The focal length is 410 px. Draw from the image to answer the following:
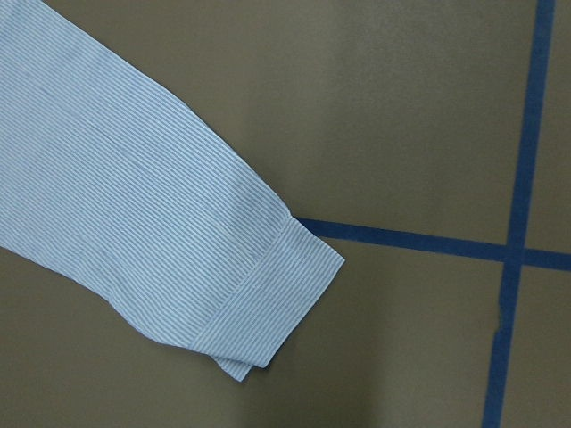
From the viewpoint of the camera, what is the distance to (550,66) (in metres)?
0.24

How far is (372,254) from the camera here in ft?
0.83

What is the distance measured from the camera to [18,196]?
0.29 metres

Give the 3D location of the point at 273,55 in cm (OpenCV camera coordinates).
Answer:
(-0.9, -10.1, 26.6)

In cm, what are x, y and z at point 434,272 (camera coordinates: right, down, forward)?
(8.9, 3.6, 24.6)

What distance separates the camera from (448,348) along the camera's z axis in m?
0.24

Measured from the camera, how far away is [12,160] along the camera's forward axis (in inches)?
11.64

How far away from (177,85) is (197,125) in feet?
0.10

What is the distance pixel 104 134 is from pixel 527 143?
0.27m

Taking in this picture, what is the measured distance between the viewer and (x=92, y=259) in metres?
0.28

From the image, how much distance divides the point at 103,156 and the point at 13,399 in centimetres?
18.4

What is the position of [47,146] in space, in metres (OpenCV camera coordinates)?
(-0.169, -0.047, 0.291)

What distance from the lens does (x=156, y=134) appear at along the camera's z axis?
0.902 ft

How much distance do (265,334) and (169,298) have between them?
6.6cm

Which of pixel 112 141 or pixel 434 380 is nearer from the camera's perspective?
pixel 434 380

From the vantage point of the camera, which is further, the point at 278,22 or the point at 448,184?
the point at 278,22

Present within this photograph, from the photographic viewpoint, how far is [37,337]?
0.29 metres

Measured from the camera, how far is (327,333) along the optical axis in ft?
0.84

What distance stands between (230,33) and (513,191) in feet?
0.66

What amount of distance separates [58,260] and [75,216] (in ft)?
0.11

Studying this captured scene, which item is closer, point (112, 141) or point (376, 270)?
point (376, 270)
